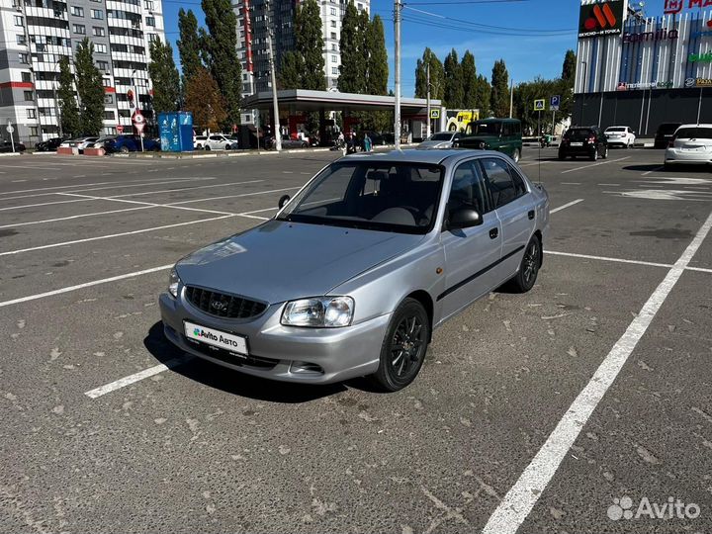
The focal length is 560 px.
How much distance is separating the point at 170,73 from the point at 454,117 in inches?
1508

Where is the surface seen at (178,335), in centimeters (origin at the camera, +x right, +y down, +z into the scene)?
(-117, 45, 365)

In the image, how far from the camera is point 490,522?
243 centimetres

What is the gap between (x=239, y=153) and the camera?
4153cm

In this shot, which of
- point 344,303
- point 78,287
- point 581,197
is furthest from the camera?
point 581,197

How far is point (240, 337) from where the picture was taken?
3209 mm

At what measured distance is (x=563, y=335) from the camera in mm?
4594

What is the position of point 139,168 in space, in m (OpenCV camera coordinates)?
(-10.77, -4.91, 27.75)

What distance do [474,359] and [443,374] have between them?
0.36 m

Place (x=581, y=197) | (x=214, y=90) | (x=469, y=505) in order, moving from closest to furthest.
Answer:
1. (x=469, y=505)
2. (x=581, y=197)
3. (x=214, y=90)

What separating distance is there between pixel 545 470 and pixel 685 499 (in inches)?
24.2

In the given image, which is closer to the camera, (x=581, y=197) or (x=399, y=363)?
(x=399, y=363)

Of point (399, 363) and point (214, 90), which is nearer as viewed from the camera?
point (399, 363)

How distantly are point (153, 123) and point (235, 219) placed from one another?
75109mm

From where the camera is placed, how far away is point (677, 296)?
5594mm

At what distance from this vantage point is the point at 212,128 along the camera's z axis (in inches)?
2591

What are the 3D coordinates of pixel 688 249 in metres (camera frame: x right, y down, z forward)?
(4.60, -0.24, 7.69)

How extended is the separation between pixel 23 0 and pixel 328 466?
313ft

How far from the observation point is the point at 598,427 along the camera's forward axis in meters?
3.18

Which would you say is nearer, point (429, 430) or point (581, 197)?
point (429, 430)

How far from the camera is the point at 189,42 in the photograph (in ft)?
225

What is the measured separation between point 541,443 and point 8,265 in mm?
6937

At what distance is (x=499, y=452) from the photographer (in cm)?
296
